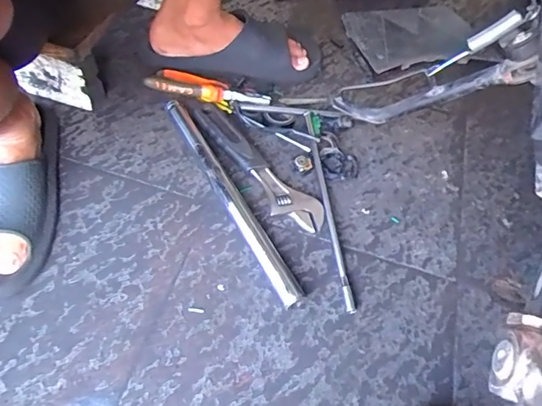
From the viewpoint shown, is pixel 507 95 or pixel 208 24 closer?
pixel 208 24

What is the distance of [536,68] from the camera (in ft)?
1.443

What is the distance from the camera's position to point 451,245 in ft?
1.855

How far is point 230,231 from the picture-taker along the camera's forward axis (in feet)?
1.762

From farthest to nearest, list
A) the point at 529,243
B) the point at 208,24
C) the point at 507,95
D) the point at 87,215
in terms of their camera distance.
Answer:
the point at 507,95, the point at 208,24, the point at 529,243, the point at 87,215

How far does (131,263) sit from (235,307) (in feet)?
0.410

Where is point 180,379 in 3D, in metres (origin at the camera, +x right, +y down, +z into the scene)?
(-0.087, 0.170, 0.431)

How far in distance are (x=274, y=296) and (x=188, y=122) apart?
0.863 ft

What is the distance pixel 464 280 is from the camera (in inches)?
21.14

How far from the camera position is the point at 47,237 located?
483 mm

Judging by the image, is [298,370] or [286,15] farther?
[286,15]

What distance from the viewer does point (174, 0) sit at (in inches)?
24.24

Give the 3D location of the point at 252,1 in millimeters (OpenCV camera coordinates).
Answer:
(-34, -369, 832)

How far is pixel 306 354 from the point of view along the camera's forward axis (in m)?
0.463

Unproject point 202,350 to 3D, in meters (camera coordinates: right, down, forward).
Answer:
(-0.068, 0.147, 0.448)

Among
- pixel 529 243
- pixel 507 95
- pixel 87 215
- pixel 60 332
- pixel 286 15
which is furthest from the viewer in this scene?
pixel 286 15

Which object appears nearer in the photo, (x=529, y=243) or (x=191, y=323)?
(x=191, y=323)

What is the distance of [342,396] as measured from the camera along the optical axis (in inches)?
17.47

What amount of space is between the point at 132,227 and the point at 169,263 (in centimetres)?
6.5

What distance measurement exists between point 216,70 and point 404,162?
308 millimetres

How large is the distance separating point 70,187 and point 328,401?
38.2 cm

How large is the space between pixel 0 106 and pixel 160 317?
0.258 meters

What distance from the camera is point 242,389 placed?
43.4 cm
